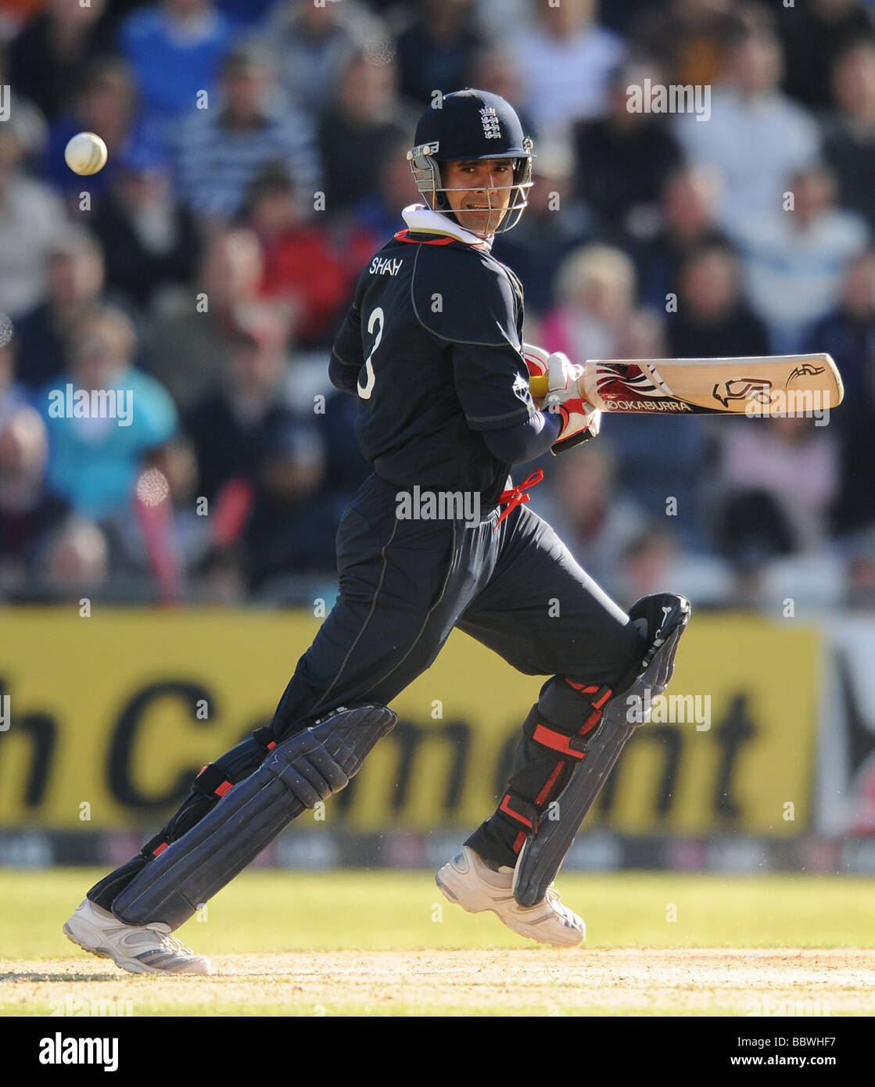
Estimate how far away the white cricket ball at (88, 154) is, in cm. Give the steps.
Edges: (86, 132), (86, 176)
Actual span ~ 17.8 cm
Span in the image = 176 - 132 = 44 px
Focal length ~ 1640 px
Distance from the camera = focal length * actual span / span in the image = 1640 * 17.8 / 44 = 663.5 cm
